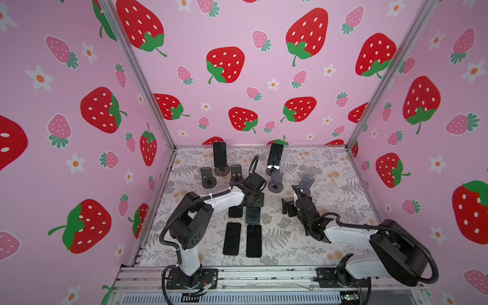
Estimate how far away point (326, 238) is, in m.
0.64
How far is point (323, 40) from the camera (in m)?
0.81
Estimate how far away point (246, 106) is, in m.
1.06
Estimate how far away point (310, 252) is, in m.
0.82
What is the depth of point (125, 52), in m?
0.80
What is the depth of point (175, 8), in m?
0.72
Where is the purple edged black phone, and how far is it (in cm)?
(231, 245), 83.2 cm
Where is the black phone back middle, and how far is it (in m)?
(220, 161), 1.023 m
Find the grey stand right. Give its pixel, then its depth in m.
(306, 182), 0.951 m
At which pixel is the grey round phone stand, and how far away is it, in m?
(209, 182), 1.055 m
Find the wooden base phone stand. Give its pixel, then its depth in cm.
(219, 171), 110.1 cm
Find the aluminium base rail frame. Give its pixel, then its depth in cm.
(141, 285), 73.9 cm
